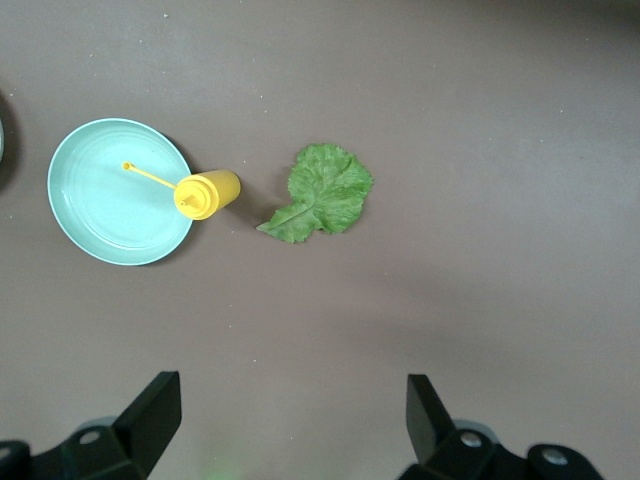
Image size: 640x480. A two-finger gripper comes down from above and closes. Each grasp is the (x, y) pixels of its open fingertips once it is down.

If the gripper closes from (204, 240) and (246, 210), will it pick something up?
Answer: No

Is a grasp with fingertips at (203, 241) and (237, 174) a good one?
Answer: No

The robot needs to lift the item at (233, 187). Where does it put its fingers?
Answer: [[175, 216], [212, 164]]

